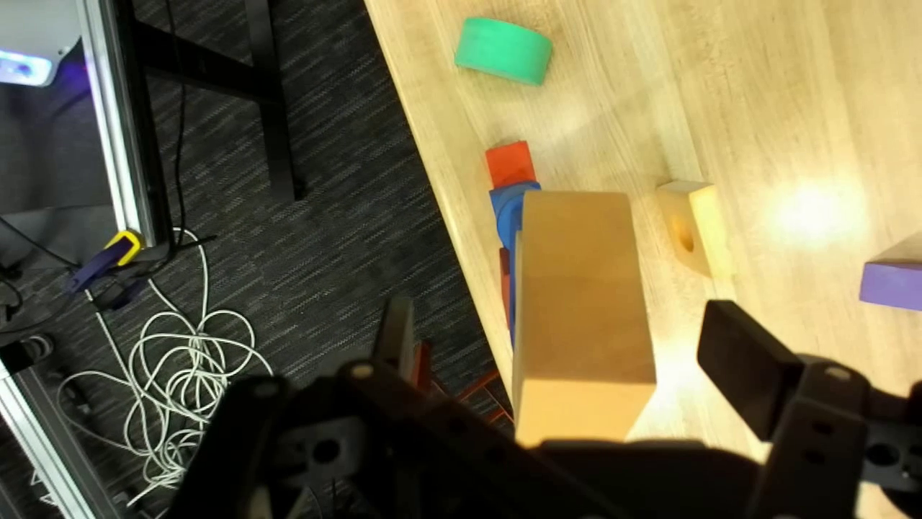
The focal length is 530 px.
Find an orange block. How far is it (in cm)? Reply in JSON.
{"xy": [510, 166], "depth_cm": 45.1}
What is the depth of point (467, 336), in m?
1.530
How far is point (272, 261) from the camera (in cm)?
149.2
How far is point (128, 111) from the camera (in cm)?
58.1
